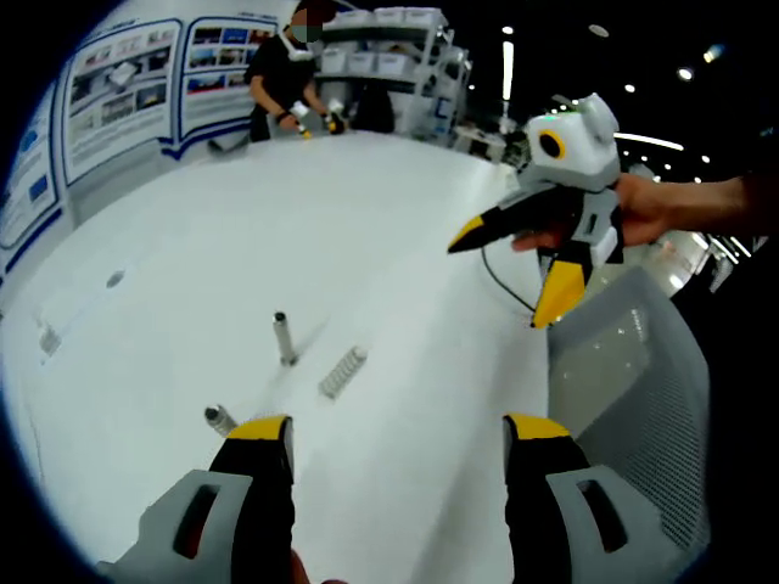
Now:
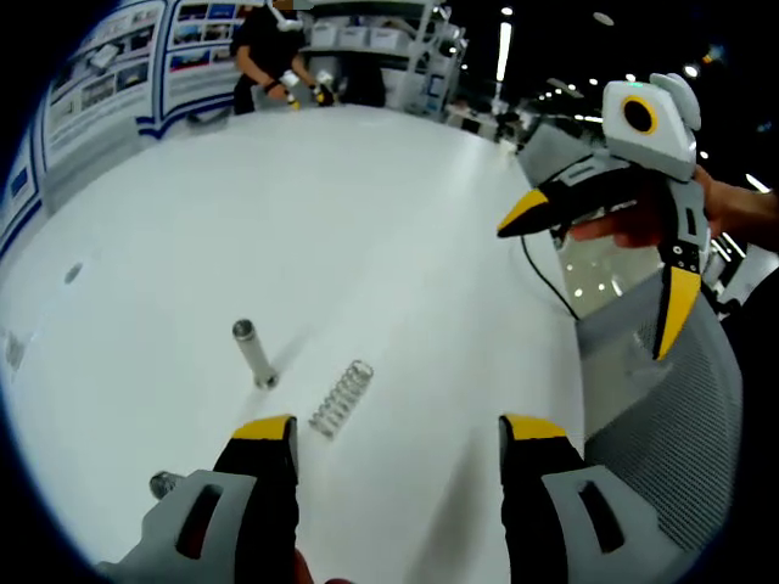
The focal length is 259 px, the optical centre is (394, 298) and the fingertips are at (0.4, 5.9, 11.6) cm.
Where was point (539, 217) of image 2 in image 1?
[478, 237]
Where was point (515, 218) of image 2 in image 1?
[460, 239]
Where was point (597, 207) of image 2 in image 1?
[528, 224]
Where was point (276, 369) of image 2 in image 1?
[297, 352]
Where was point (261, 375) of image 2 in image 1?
[286, 356]
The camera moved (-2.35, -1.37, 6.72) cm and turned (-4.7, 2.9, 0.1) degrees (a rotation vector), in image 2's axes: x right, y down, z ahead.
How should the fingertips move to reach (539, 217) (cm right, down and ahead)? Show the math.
Match in image 1: (478, 237)
Lens distortion: too large to triangulate
Depth by eye ≈ 15.7 cm
Right of the camera ≈ 10.4 cm
Down from the camera ≈ -5.8 cm
Offset = (right, down, depth) - fingertips = (10.4, -5.8, 15.7) - (0.4, 5.9, 11.6) = (10.0, -11.7, 4.1) cm
Would the fingertips close on that exact spot? no
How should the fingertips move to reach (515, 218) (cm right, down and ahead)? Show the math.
Match in image 1: (460, 239)
Lens distortion: too large to triangulate
Depth by eye ≈ 16.5 cm
Right of the camera ≈ 8.7 cm
Down from the camera ≈ -5.7 cm
Offset = (right, down, depth) - fingertips = (8.7, -5.7, 16.5) - (0.4, 5.9, 11.6) = (8.3, -11.6, 4.9) cm
Would the fingertips close on that exact spot? no
